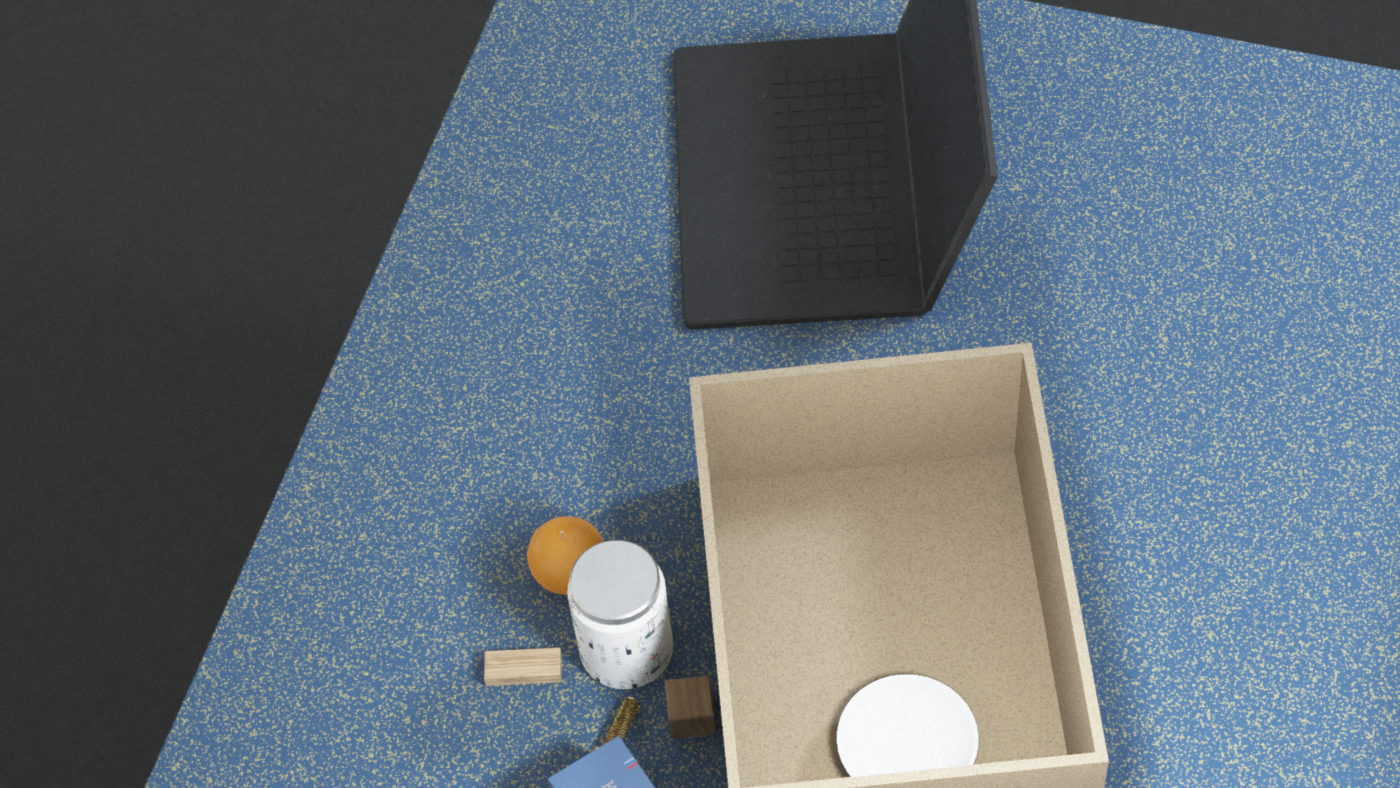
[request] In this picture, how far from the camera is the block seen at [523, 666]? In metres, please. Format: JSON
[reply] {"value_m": 2.29}
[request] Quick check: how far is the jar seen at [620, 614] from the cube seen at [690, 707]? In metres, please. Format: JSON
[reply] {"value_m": 0.12}
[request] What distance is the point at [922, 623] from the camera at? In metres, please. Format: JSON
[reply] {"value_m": 2.30}
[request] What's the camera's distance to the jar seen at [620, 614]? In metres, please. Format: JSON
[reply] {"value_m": 2.18}
